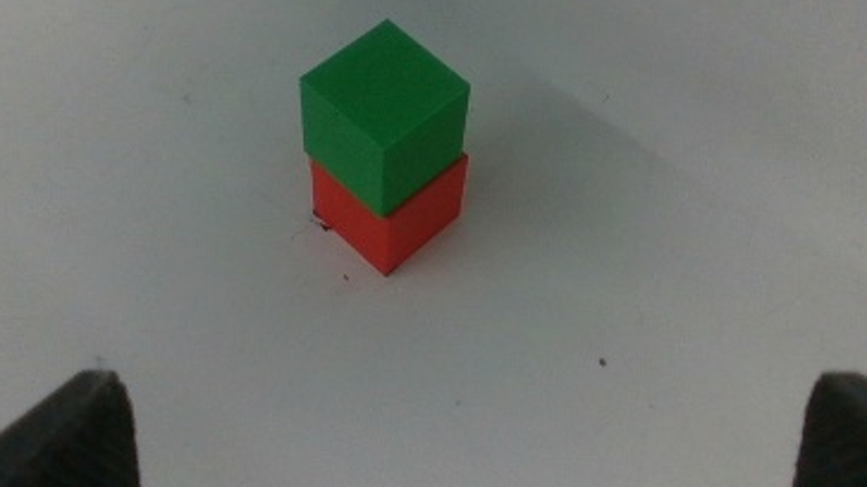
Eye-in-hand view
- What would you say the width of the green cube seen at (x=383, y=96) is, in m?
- 0.069 m
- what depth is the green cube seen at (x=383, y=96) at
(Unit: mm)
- 431 mm
